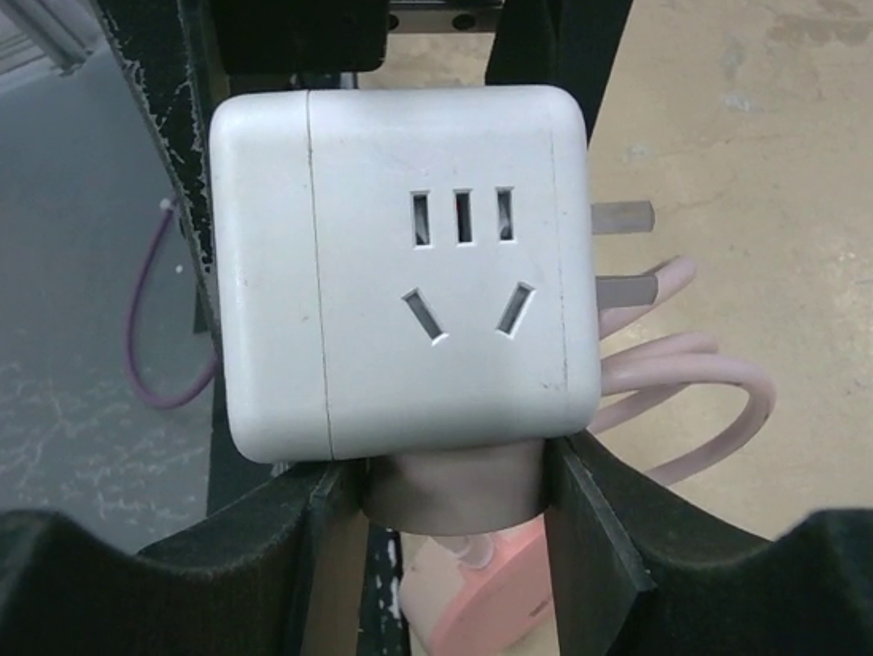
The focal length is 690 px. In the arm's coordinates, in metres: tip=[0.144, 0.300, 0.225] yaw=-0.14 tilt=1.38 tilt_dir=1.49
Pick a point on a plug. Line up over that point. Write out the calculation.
Plug: pixel (404, 249)
Where the gripper would land: (457, 405)
Error right in the image ~ 0.010 m (measured parallel to the ground, though from here the point appears left of the landing spot)
Error up in the image ~ 0.001 m
Image right, in the arm's axes = (cos(yaw), sin(yaw)) = (cos(-0.14), sin(-0.14)) = (0.990, -0.140)
Image up, in the arm's axes = (-sin(yaw), cos(yaw)) = (0.140, 0.990)
Move = error right * image right + error up * image up = 0.010 * (0.990, -0.140) + 0.001 * (0.140, 0.990) = (0.010, 0.000) m
Target = tip + move = (0.144, 0.300) + (0.010, 0.000) = (0.154, 0.300) m
Length of the move = sqrt(0.010**2 + 0.000**2) = 0.010 m
Lined up to begin with (within 0.02 m)? 0.010 < 0.02, so yes
